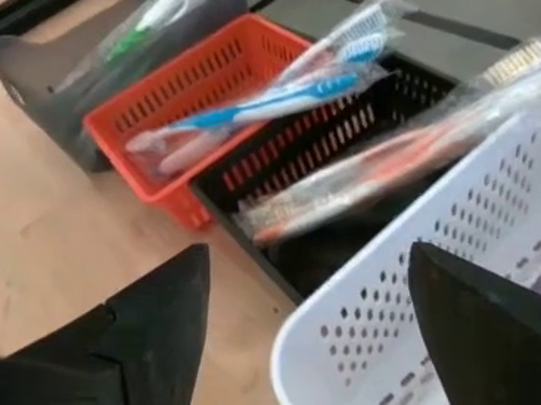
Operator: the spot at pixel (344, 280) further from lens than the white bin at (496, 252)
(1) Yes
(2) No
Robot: 2
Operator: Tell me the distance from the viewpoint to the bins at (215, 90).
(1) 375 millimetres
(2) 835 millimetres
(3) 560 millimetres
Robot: 1
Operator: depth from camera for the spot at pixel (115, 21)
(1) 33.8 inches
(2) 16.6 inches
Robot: 2
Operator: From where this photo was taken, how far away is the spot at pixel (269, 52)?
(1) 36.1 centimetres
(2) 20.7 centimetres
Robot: 1
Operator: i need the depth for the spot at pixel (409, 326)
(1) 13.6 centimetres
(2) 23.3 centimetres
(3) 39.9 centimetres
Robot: 2
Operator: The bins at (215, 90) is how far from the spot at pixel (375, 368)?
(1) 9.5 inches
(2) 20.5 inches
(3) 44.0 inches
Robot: 1
